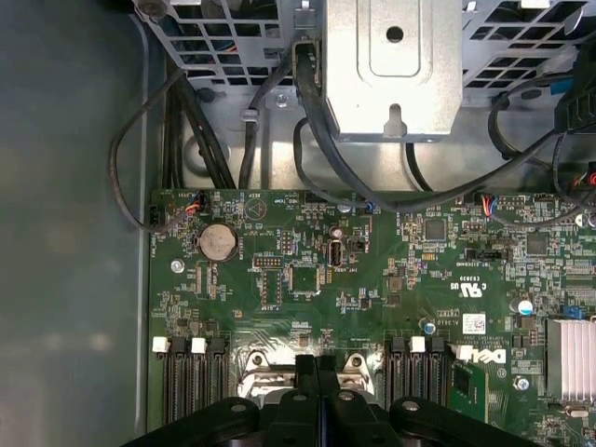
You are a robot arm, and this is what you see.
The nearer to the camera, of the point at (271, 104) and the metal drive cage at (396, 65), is the metal drive cage at (396, 65).
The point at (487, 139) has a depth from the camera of 0.224m.
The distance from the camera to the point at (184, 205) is 0.211m.
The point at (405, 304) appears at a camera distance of 0.208m.
